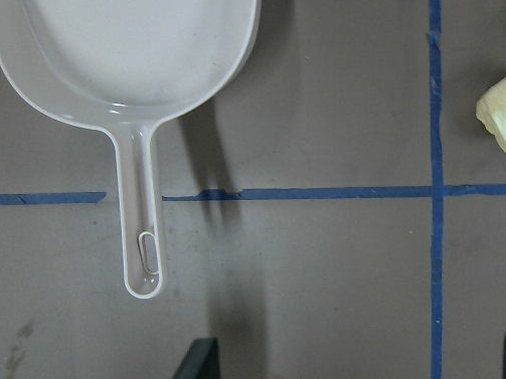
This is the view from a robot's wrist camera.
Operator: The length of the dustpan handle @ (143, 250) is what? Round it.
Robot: Approx. 5 in
